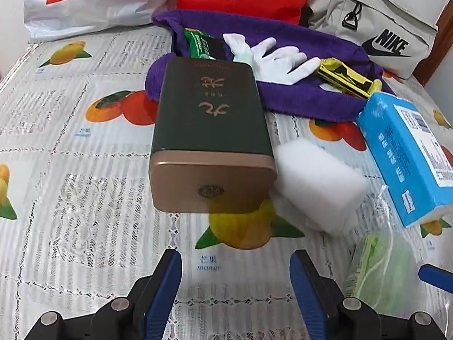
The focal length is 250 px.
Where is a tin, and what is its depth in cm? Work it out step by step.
Location: (209, 136)
Opposite edges: (153, 135), (269, 135)
Span in pixels = 269 - 153 = 116 px
True span ≈ 7.5 cm
Distance from the camera = focal length * true span / span in pixels = 250 * 7.5 / 116 = 16.2 cm
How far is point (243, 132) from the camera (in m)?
0.16
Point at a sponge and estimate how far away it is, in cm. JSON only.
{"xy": [318, 185], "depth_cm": 18.4}
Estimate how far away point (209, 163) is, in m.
0.14
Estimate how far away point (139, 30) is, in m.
0.33
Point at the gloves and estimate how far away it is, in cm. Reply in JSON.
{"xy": [273, 57], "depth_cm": 31.4}
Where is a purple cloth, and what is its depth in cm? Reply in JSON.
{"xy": [322, 98], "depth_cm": 25.8}
